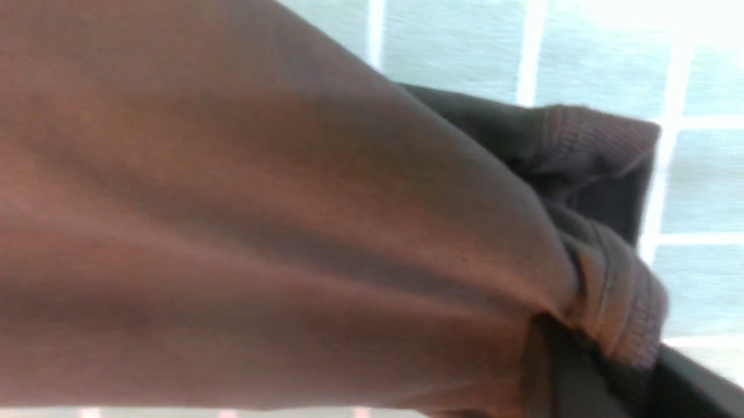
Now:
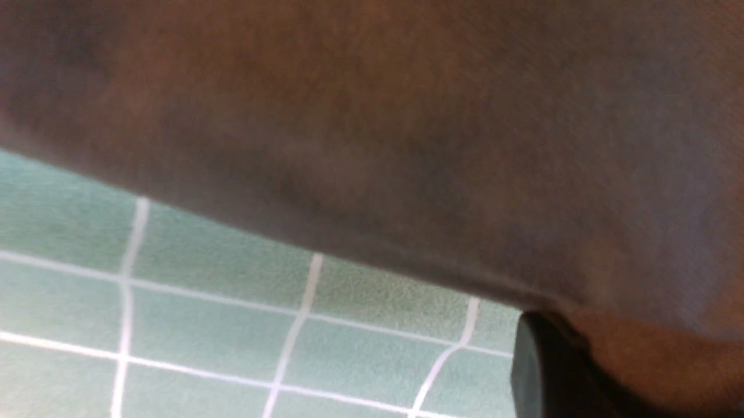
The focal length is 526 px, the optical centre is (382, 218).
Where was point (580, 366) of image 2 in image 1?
on the gripper
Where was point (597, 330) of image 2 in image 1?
moved
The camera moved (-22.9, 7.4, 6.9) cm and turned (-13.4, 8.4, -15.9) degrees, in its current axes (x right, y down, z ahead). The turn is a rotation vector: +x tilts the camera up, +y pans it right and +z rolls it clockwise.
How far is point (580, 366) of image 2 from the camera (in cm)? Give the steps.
Match in image 1: it moves with the camera, so can't triangulate
Depth by eye: about 8.7 cm
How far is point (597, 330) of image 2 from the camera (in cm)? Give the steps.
Match in image 1: it moved, so can't triangulate
Depth by eye: about 10.4 cm
